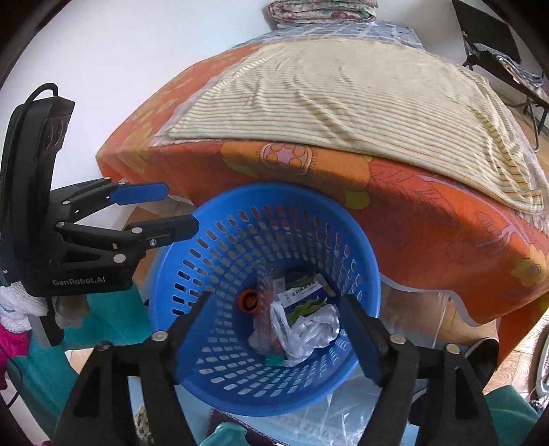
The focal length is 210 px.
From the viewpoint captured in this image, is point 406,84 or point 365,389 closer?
point 406,84

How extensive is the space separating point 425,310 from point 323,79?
45.8cm

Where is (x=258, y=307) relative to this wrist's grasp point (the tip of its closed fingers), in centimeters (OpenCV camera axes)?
(-3.6, 9.5, 25.9)

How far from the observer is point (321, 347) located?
0.996ft

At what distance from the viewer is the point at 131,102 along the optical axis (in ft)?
1.899

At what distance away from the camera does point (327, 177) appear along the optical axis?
0.586 ft

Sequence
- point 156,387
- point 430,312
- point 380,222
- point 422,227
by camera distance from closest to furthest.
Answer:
point 156,387 → point 422,227 → point 380,222 → point 430,312

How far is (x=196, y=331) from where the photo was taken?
0.274ft

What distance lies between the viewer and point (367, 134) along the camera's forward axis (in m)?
0.172

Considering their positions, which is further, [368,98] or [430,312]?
[430,312]

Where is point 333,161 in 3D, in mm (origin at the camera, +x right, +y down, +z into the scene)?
(50, -68, 174)

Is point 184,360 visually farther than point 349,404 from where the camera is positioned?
No

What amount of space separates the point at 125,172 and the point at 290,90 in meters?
0.548

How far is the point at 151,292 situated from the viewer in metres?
0.222

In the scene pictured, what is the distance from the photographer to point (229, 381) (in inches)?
8.04

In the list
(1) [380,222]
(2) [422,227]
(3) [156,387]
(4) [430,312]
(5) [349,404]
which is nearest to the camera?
(3) [156,387]

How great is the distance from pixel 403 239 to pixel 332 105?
170 mm

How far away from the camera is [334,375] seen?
142mm

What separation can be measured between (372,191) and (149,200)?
8.12 inches

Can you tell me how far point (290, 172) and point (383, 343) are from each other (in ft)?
0.561

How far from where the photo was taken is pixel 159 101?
0.487m

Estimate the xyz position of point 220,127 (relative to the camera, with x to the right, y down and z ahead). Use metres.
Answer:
(-0.072, -0.144, 0.239)

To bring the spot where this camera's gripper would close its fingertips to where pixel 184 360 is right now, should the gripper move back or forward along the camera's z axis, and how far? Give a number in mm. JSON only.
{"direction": "back", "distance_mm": 60}

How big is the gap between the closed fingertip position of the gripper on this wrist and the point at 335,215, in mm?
117

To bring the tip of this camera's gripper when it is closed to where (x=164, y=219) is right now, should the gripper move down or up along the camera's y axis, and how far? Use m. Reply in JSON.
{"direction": "up", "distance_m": 0.050}

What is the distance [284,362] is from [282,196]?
0.861 feet

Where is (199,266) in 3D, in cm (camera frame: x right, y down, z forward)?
(-11.4, 4.2, 29.8)
